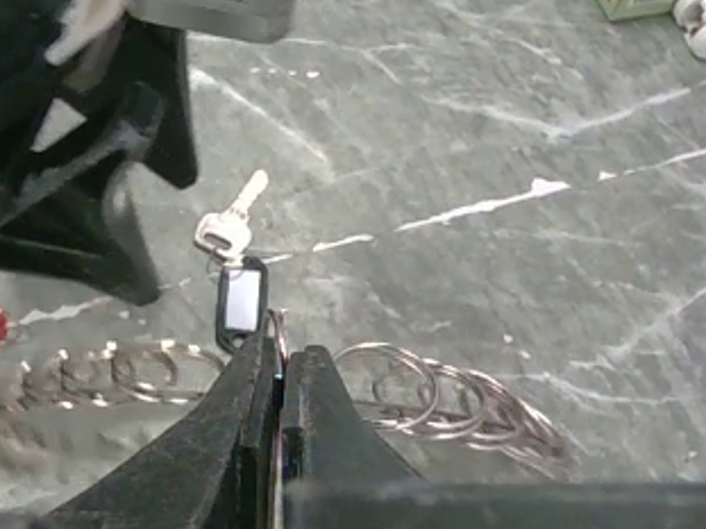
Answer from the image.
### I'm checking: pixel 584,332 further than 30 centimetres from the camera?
Yes

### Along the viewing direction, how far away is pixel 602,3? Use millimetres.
Approx. 532 millimetres

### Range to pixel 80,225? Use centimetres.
Approx. 29.1 centimetres

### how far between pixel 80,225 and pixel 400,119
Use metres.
Approx. 0.224 metres

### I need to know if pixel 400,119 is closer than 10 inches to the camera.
No

